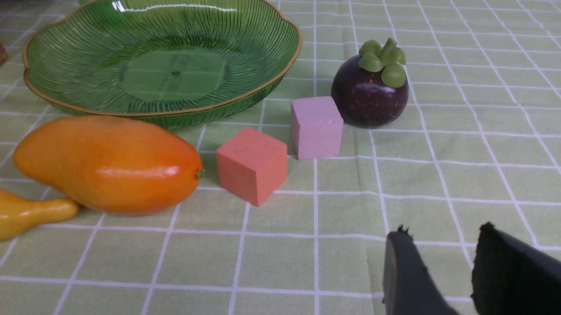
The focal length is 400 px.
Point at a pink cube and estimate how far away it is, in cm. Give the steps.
Location: (316, 120)
Edges: (314, 97), (319, 158)
Apparent size = √((319 - 314)² + (158 - 97)²) = 61 px
Physical size ≈ 4.8 cm
Distance = focal length × physical size / apparent size = 400 × 4.8 / 61 = 31.5 cm
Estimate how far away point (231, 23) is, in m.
0.446
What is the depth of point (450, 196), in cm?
28.7
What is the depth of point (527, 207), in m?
0.280
